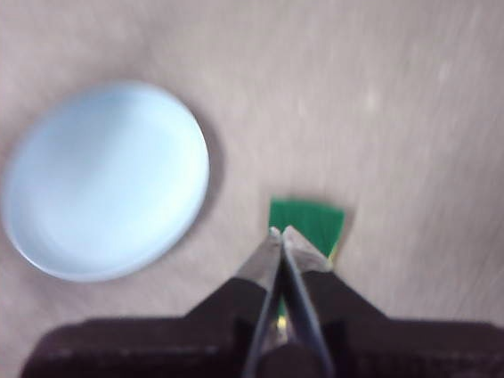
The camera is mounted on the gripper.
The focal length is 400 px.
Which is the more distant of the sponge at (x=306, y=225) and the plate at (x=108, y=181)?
The plate is the more distant one.
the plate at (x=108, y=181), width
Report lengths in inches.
That'd be about 7.9 in.
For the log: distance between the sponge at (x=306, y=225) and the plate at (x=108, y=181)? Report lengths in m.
My estimate is 0.212 m.
